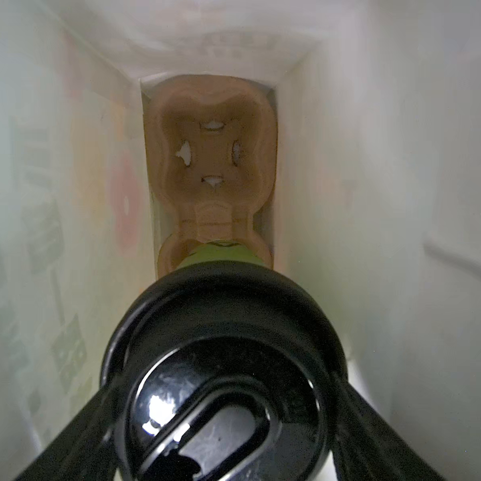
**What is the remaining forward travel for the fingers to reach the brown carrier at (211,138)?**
roughly 0.210 m

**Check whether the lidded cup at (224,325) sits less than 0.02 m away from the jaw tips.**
no

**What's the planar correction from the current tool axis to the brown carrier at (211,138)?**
0.009 m left; 0.050 m up

